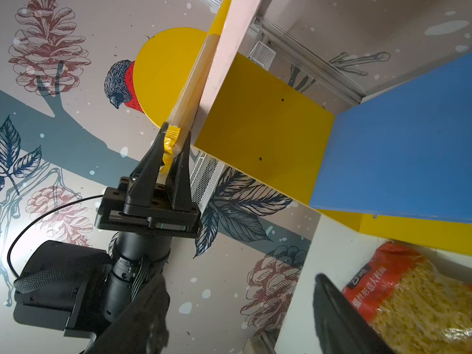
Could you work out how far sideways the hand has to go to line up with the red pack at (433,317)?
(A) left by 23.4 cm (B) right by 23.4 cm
B

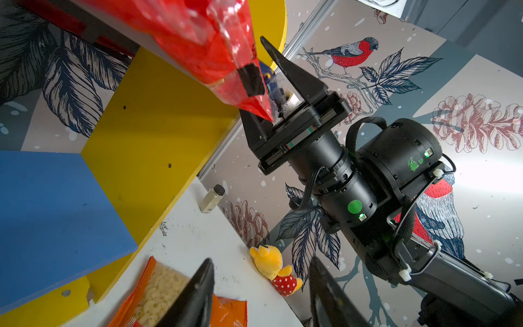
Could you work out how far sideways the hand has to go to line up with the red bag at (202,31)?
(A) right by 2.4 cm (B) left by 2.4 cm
B

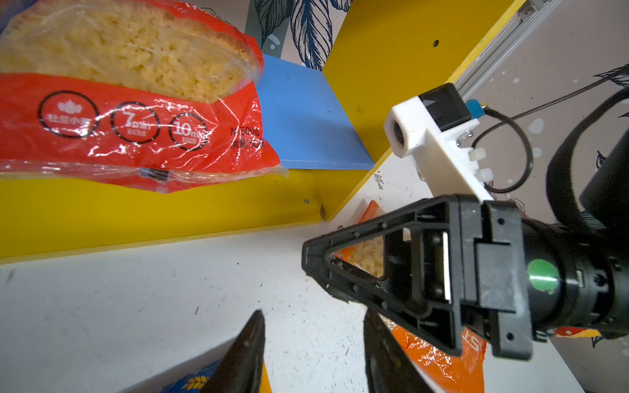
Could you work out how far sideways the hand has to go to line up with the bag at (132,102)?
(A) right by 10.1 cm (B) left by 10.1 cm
B

